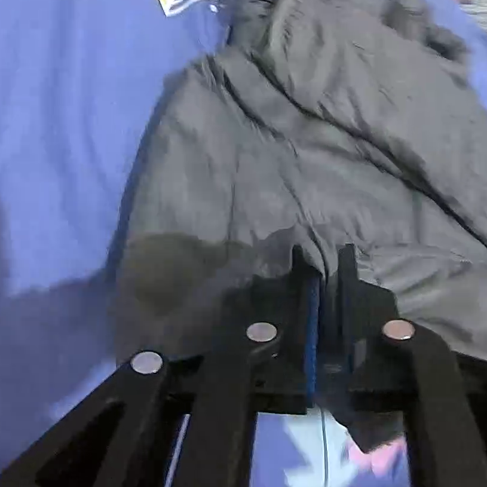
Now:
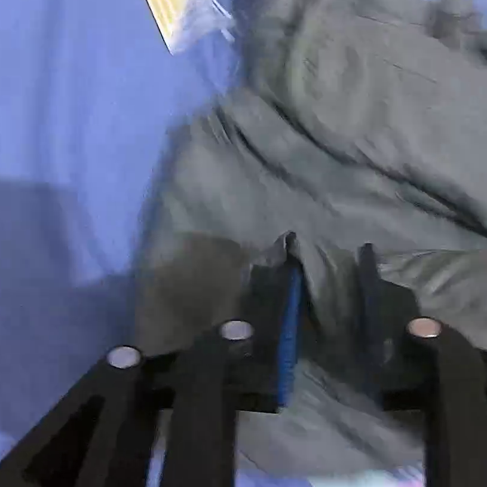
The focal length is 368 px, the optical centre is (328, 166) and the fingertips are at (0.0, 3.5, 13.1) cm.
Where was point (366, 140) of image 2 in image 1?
[330, 100]
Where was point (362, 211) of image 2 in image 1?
[323, 159]
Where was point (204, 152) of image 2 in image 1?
[198, 92]
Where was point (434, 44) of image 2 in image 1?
[390, 32]
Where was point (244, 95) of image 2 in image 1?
[229, 52]
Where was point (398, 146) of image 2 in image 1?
[358, 108]
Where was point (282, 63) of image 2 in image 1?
[263, 29]
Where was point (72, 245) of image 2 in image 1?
[78, 177]
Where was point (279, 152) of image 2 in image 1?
[256, 100]
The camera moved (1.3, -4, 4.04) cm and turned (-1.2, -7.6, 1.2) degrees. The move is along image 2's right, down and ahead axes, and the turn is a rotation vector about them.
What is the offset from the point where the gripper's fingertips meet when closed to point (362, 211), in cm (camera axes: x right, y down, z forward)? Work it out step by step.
Match in image 1: (323, 159)
Lens distortion: small
Without the rotation = (323, 159) rotated by (1.2, 7.6, -1.2) degrees = (372, 151)
Shift in y = 151 - 211 = -60 px
Pixels from centre = 151 - 166 = -15 px
Depth = (focal length · move down - pixels from centre · move ahead) / shift = (368 · (-4) - (-15) · 4.04) / (-60) = (-1472 - (-60.6)) / (-60) = -1411.4 / (-60) = 23.5 cm
Right of the camera = (x - centre x) · depth / focal length = (362 - 328) · 23.5 / 368 = 2.2 cm
Down from the camera = (y - centre y) · depth / focal length = (211 - 166) · 23.5 / 368 = 2.9 cm
Offset = (right, down, depth) - fingertips = (2.2, 2.9, 23.5) - (0.0, 3.5, 13.1) = (2.2, -0.6, 10.4) cm
Between the fingers? no
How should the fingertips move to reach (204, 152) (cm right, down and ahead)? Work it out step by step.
Match in image 1: (198, 92)
Lens distortion: small
Without the rotation = (198, 92) rotated by (1.2, 7.6, -1.2) degrees = (249, 89)
Shift in y = 89 - 152 = -63 px
Pixels from centre = 89 - 166 = -77 px
Depth = (focal length · move down - pixels from centre · move ahead) / shift = (368 · (-4) - (-77) · 4.04) / (-63) = (-1472 - (-311.08)) / (-63) = -1160.92 / (-63) = 18.4 cm
Right of the camera ≈ -6.4 cm
Down from the camera ≈ -0.8 cm
Offset = (right, down, depth) - fingertips = (-6.4, -0.8, 18.4) - (0.0, 3.5, 13.1) = (-6.4, -4.3, 5.3) cm
Between the fingers? no
